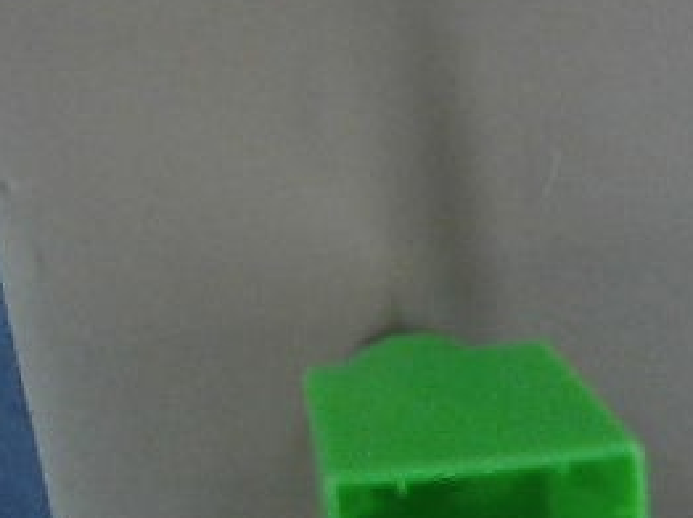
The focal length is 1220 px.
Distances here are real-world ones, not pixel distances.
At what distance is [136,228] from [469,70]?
0.051 meters

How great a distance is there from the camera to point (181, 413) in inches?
6.94

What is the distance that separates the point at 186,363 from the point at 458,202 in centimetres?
4.5

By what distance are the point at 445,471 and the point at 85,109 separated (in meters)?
0.071

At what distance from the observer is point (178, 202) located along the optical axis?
0.170 m

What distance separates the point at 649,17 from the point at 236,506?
0.298 ft

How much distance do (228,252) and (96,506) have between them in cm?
4.3

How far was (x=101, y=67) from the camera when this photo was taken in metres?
0.165

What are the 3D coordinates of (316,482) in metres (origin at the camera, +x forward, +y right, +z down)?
(0.180, -0.005, 0.033)

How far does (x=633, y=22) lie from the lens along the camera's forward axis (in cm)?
16.9

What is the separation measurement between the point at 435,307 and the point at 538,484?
0.032 metres

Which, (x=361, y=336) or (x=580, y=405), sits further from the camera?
(x=361, y=336)

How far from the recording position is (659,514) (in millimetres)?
185

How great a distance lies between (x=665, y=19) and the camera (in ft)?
0.554

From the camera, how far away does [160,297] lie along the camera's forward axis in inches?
6.78

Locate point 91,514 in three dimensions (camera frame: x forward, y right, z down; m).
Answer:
(0.179, -0.038, 0.038)

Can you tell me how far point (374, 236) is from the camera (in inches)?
6.79

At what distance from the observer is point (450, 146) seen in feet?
0.560

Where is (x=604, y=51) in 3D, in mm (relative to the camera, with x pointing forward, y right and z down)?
(169, 35, -28)
